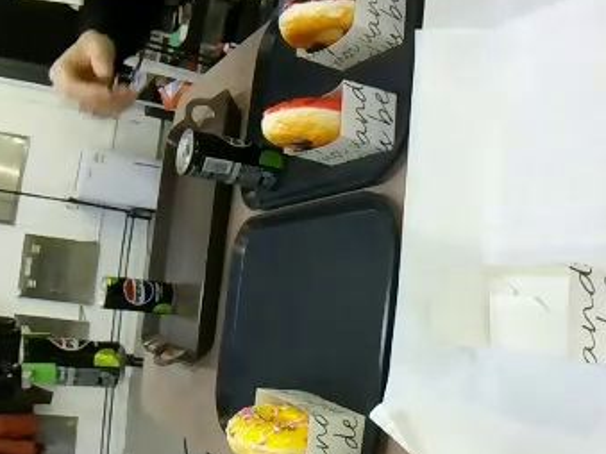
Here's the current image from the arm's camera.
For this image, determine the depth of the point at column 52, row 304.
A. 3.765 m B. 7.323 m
A.
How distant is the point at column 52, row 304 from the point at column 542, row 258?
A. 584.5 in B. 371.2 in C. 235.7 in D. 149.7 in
D.
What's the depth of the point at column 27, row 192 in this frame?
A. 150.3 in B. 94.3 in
A.
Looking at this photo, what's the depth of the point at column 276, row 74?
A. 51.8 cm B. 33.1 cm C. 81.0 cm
C.
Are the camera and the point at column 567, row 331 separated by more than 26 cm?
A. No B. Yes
B.
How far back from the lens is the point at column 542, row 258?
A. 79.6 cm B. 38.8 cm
B.
